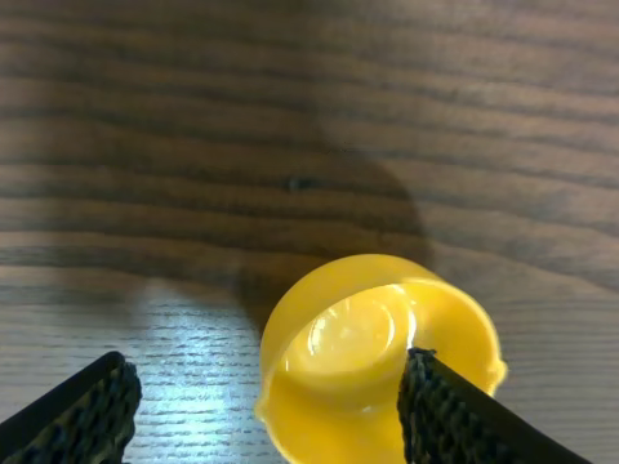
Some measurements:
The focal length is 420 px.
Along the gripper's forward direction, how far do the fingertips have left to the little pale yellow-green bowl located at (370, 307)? about 0.03m
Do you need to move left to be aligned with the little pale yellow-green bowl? no
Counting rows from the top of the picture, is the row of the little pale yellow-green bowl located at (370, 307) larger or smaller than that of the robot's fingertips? smaller
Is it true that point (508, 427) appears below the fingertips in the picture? yes
